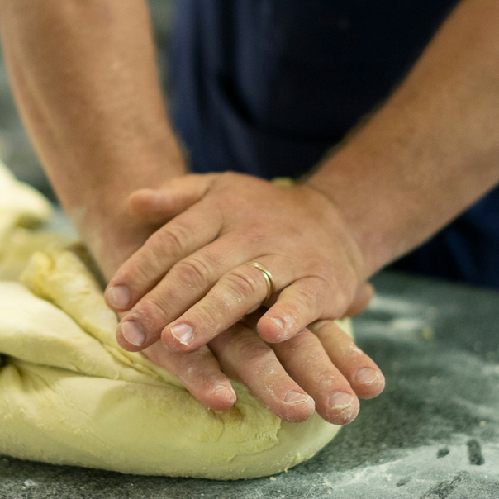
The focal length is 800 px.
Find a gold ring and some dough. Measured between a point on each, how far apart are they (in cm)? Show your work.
Gold ring: pixel (267, 279), depth ≈ 36.2 cm
Dough: pixel (79, 386), depth ≈ 38.2 cm
Offset across the image ≈ 10.1 cm
Depth offset = 38.2 - 36.2 = 2.0 cm
Straight-line distance = sqrt(offset across the image^2 + depth offset^2) = sqrt(10.1^2 + 2.0^2) = 10.3 cm
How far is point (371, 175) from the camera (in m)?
0.420
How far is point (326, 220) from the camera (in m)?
0.402
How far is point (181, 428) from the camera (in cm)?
36.7
